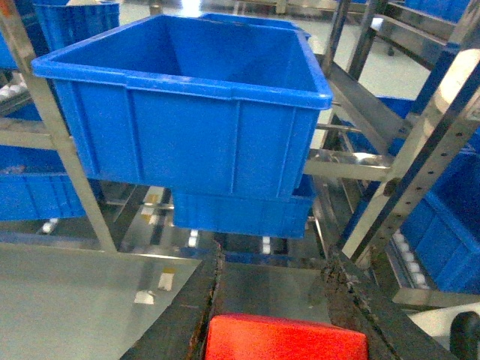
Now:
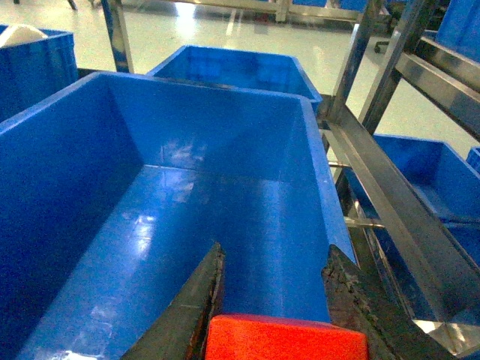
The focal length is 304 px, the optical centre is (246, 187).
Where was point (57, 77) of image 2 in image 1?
hidden
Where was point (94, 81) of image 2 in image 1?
[156, 16]
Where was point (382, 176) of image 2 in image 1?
[358, 100]
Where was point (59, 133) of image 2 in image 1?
[141, 41]
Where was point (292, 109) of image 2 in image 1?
[290, 38]
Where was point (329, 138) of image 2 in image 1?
hidden
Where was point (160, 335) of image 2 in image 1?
on the gripper
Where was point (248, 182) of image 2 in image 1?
hidden
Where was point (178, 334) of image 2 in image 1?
on the gripper
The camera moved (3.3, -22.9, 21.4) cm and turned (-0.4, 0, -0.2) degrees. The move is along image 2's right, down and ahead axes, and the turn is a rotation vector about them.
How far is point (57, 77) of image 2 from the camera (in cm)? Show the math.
Match in image 1: hidden, so can't triangulate
Depth ≈ 79.2 cm
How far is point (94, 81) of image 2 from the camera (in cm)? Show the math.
Match in image 1: (156, 16)
Lens distortion: small
Corrected for the turn = (156, 16) rotated by (0.4, 0, 0.2) degrees = (156, 13)
Shift in y = 13 - 81 = -68 px
Pixels from centre = 13 - 187 = -174 px
Depth = (focal length * move down - pixels from centre * move ahead) / shift = (304 * (-22.9) - (-174) * 21.4) / (-68) = (-6961.6 - (-3723.6)) / (-68) = -3238 / (-68) = 47.6 cm
